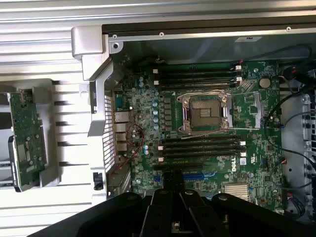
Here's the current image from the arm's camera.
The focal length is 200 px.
camera range to the processor socket located at (204, 112):
35.7 cm
point-to-point distance the processor socket located at (204, 112)–the green motherboard located at (142, 106):
11.4 cm
distance from camera to the green motherboard located at (142, 106):
35.8 cm
the taller green card located at (27, 134) distance to camera:
31.8 cm
straight-line distance the taller green card located at (27, 134) to pixel (158, 106):
22.5 cm
